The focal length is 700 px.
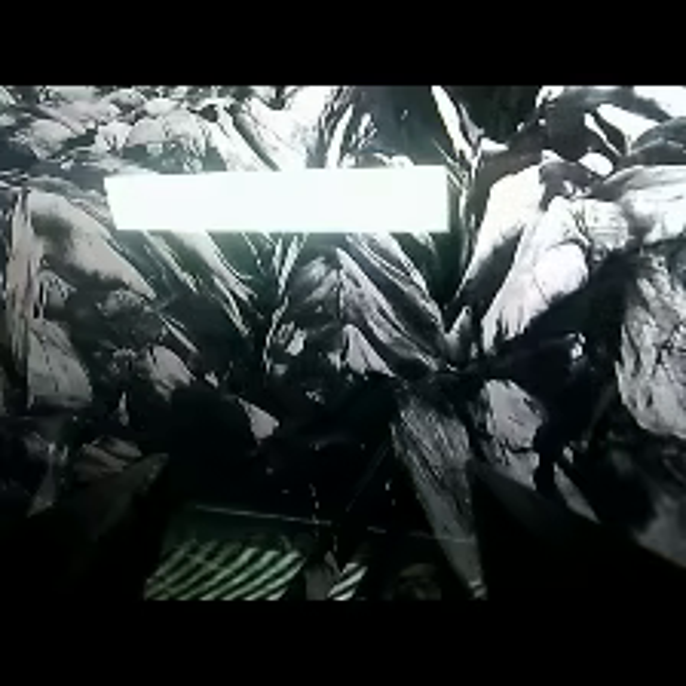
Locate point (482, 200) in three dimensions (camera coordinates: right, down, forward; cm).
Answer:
(7.2, -7.0, 27.4)

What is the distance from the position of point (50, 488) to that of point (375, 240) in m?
0.264

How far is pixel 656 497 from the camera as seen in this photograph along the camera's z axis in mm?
296

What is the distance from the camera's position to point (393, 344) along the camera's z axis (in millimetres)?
308

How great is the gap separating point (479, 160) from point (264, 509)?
0.681ft

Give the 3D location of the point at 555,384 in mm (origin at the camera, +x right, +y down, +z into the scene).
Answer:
(106, 1, 290)

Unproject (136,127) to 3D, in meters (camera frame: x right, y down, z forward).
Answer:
(-0.073, -0.114, 0.315)

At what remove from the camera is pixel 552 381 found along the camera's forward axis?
29.0 cm

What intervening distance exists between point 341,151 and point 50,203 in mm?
153

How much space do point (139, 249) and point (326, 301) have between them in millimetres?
97

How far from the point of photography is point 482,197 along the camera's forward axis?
273 mm

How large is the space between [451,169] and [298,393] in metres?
0.124

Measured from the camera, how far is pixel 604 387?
11.18 inches

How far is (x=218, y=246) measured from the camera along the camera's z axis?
322 millimetres

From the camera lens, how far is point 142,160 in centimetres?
32.0

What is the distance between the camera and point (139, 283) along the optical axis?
0.346 meters

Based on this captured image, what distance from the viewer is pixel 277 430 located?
352 mm

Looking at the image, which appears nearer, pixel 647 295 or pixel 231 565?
pixel 647 295

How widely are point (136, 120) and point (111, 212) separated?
0.149 ft
